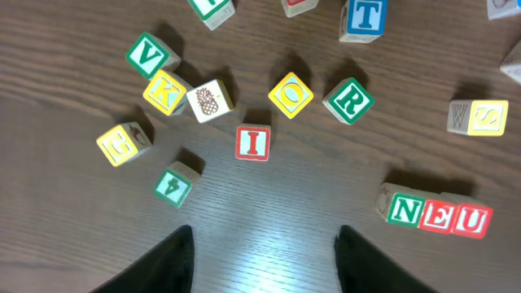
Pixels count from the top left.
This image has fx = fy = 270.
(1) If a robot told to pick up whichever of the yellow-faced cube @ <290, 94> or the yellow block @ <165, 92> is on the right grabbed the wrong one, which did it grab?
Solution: the yellow block
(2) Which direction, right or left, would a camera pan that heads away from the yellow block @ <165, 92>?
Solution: right
